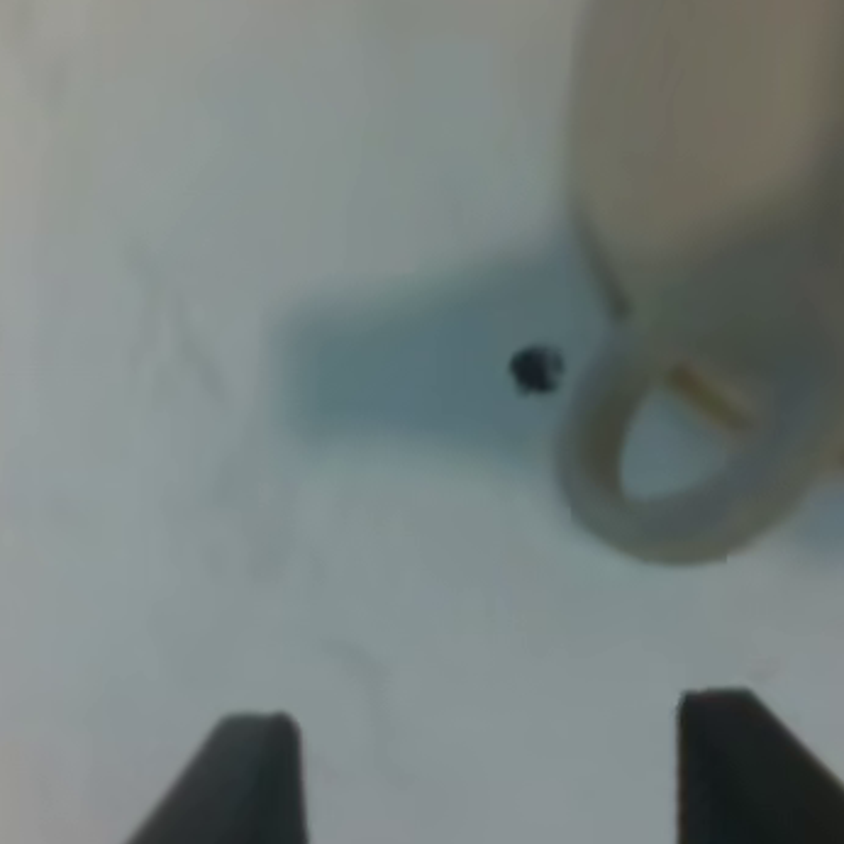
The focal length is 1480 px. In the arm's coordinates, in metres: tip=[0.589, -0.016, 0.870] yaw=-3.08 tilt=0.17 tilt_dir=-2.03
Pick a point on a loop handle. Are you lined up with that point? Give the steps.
Loop handle: pixel (689, 459)
Going straight down, the gripper lands at: (351, 417)
Offset right in the image ≈ 0.053 m
Offset up in the image ≈ -0.008 m
Image right, in the arm's axes = (cos(yaw), sin(yaw)) = (cos(-3.08), sin(-3.08)) = (-0.998, -0.062)
Image up, in the arm's axes = (-sin(yaw), cos(yaw)) = (0.062, -0.998)
Move = offset right · image right + offset up · image up = 0.053 · (-0.998, -0.062) + (-0.008) · (0.062, -0.998) = (-0.053, 0.005) m
Target = tip + move = (0.589, -0.016) + (-0.053, 0.005) = (0.536, -0.011) m
Length of the move = √((-0.053)² + 0.005²) = 0.053 m
Lined up (within 0.02 m)? 0.053 ≥ 0.02, so no
